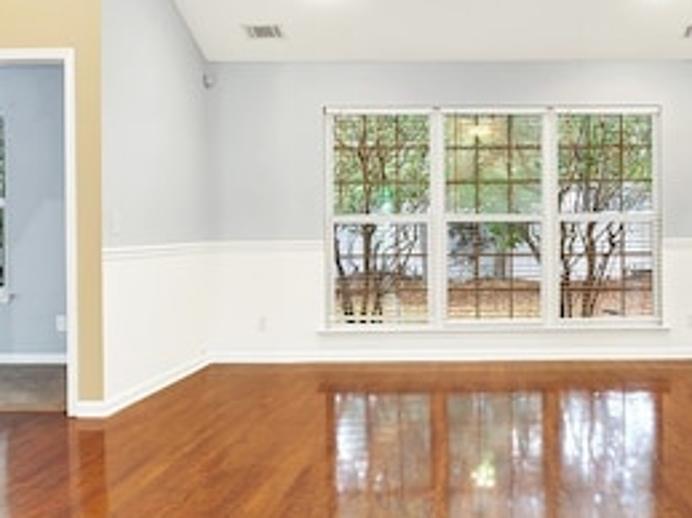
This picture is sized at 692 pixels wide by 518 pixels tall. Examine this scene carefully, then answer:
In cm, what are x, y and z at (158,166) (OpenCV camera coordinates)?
(-115, -61, 532)

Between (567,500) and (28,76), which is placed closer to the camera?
(567,500)

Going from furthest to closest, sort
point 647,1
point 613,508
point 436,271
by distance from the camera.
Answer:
1. point 436,271
2. point 647,1
3. point 613,508

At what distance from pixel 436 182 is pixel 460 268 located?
0.70 metres

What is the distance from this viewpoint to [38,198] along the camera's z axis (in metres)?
6.46

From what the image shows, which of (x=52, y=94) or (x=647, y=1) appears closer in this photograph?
(x=647, y=1)

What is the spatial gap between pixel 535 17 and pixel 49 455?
400cm

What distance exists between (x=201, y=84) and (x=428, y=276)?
88.3 inches

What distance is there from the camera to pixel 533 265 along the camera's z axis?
5997 mm

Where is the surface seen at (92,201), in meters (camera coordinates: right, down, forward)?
(-1.34, -0.33, 4.60)

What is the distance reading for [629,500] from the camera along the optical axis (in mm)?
2852

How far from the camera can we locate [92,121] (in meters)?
4.57

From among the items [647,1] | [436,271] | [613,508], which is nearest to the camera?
[613,508]

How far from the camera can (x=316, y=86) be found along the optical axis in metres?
6.07

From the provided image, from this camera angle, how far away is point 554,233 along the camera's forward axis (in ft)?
19.4

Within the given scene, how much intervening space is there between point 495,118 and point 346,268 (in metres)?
1.66

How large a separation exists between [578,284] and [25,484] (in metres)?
3.98

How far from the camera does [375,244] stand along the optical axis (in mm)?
6198

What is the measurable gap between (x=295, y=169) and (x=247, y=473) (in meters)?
3.11

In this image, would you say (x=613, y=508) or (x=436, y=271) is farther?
(x=436, y=271)

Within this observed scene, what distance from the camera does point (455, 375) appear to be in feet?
17.7

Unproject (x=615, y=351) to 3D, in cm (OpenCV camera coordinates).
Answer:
(208, 71, 575)

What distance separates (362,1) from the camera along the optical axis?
17.6 feet
